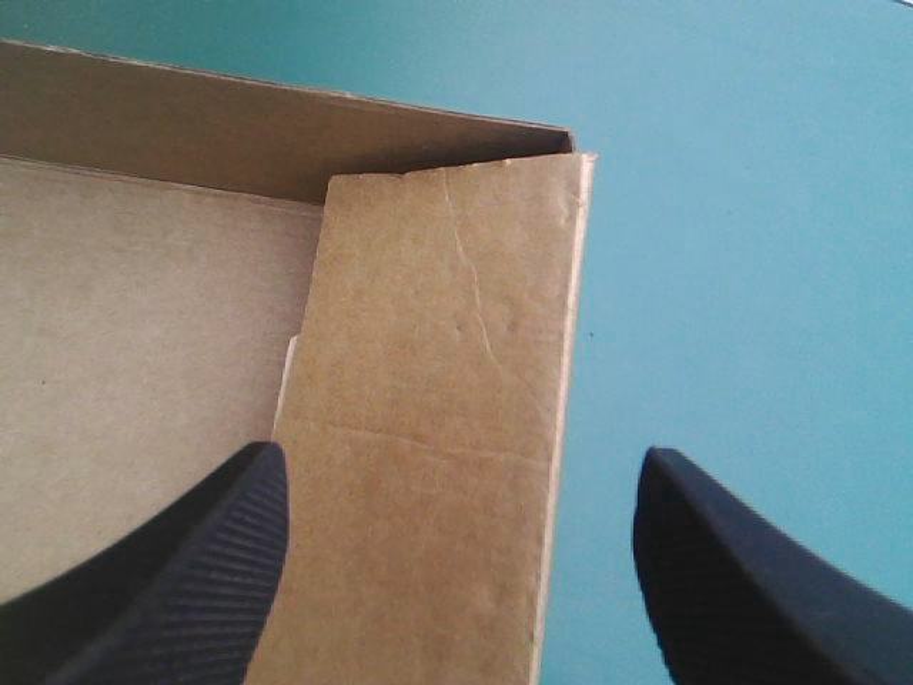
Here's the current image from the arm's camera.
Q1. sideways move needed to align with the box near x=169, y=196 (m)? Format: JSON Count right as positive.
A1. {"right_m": -0.121}

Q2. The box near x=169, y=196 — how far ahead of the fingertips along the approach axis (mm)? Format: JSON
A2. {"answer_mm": 189}

